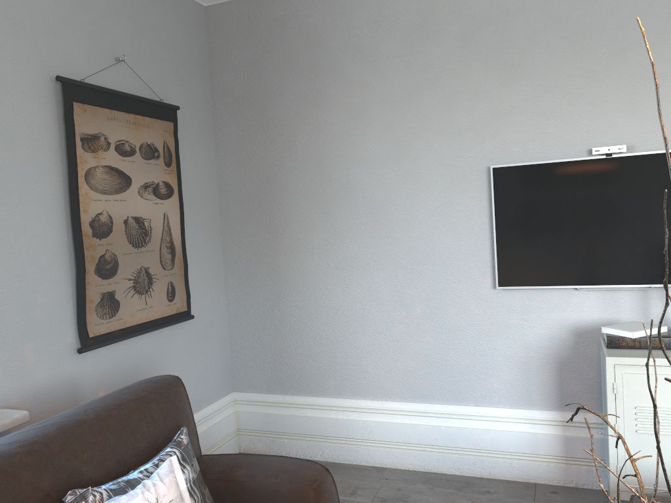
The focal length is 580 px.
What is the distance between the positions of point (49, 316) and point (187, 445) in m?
0.88

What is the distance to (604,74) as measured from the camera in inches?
105

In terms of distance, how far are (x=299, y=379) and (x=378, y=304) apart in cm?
67

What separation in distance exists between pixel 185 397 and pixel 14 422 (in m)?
0.55

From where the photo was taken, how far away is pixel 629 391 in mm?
2249

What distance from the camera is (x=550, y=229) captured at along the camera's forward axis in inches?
109

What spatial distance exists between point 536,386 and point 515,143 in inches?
47.2

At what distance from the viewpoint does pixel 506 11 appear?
280 cm

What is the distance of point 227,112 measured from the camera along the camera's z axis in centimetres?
341

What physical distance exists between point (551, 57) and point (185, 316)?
7.32 feet

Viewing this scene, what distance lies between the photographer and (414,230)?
3.04 metres

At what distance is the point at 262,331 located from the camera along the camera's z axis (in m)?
3.42

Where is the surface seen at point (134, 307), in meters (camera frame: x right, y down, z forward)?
(-0.94, 0.28, 2.71)

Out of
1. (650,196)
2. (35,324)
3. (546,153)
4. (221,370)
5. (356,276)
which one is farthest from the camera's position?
(221,370)

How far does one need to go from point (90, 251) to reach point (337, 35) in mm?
1696

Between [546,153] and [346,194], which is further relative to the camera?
[346,194]

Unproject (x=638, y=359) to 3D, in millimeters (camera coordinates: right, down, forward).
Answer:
(1163, 428, 2230)

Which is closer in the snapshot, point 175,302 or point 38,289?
point 38,289

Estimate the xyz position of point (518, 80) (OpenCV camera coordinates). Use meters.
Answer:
(0.88, -0.81, 2.81)

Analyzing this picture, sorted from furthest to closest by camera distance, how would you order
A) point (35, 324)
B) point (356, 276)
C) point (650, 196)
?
1. point (356, 276)
2. point (650, 196)
3. point (35, 324)

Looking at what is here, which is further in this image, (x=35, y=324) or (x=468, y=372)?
(x=468, y=372)

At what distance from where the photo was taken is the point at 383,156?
3079mm

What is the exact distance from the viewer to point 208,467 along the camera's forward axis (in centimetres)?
202
